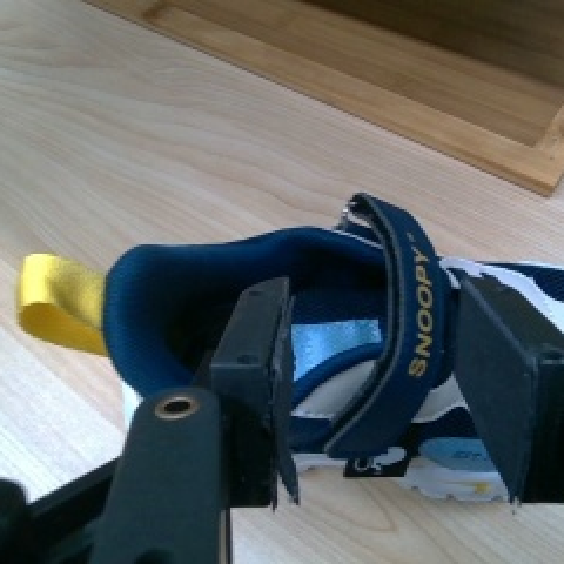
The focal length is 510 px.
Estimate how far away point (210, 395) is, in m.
0.072
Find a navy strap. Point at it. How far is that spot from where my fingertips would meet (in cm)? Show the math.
Where the fingertips would meet: at (373, 311), depth ~ 11.2 cm
Navy strap: at (372, 419), depth ~ 14.9 cm
Ahead = object depth - fingertip depth = 14.9 - 11.2 = 3.7 cm
Right of the fingertips ~ 0.3 cm
Down from the fingertips ~ 3.4 cm
Distance = sqrt(ahead**2 + right**2 + down**2) = sqrt(3.7**2 + 0.3**2 + 3.4**2) = 5.0 cm
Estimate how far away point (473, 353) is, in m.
0.094
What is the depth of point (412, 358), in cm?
14.6
